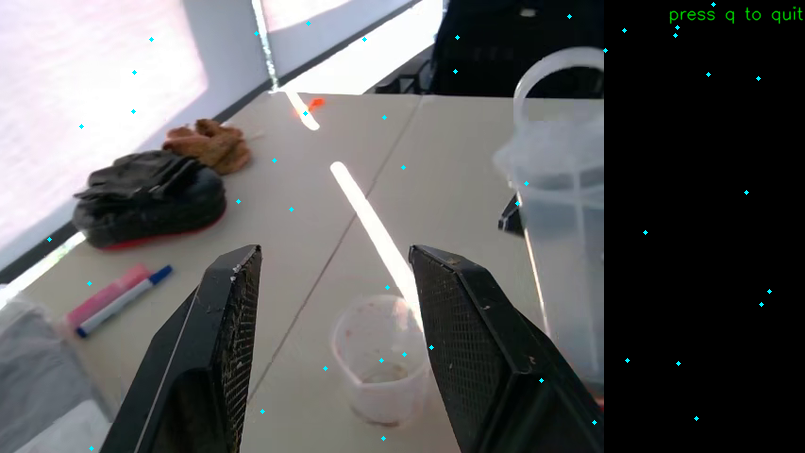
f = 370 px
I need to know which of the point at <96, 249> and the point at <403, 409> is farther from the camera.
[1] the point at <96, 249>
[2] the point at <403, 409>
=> [1]
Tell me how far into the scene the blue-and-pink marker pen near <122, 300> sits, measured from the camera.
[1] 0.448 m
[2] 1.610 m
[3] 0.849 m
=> [1]
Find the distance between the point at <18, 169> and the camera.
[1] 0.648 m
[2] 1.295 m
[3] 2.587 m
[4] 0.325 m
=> [1]
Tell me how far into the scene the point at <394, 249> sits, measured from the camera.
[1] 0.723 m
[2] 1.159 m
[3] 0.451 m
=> [3]
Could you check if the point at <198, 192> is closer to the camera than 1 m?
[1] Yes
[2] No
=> [1]
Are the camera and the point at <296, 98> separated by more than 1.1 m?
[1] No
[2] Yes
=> [1]
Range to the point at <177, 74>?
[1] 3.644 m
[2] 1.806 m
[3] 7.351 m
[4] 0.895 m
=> [4]
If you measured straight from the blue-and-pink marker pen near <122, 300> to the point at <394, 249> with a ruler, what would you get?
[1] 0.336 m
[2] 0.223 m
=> [1]
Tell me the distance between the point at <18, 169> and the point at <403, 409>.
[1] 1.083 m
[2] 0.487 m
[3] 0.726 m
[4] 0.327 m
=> [3]
